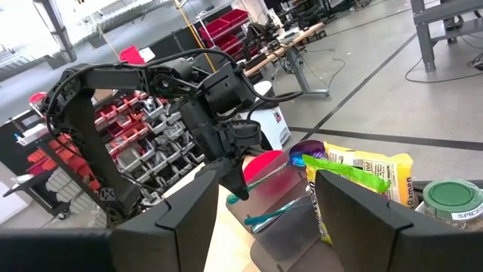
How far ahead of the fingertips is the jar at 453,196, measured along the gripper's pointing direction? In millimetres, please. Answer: Roughly 102 mm.
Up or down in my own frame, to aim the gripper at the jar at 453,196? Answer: Move the gripper down.
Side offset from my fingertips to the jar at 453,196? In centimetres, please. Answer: That's 19.2 cm right.
